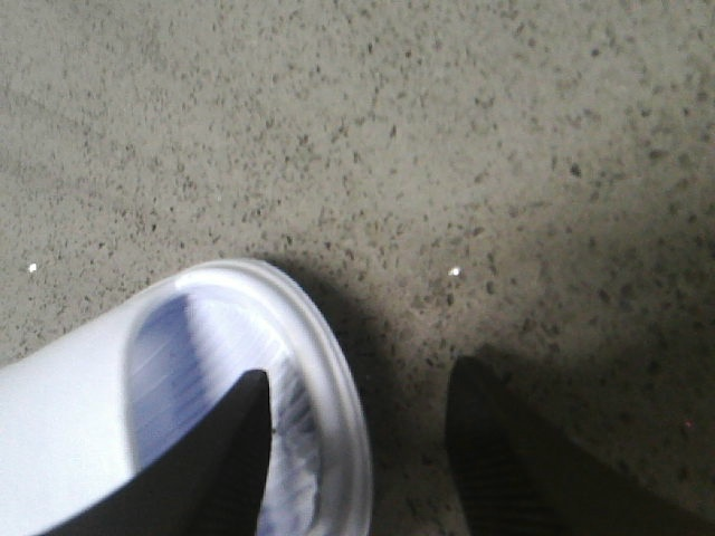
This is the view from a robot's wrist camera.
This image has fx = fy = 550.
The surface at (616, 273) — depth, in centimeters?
~11.8 centimeters.
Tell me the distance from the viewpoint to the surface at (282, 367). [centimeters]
~13.0 centimeters.
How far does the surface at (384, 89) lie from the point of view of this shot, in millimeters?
~165 millimeters.
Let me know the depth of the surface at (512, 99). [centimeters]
~14.2 centimeters.
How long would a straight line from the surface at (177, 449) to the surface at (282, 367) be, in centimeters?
~4.9 centimeters.
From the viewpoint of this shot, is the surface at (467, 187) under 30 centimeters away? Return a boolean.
True
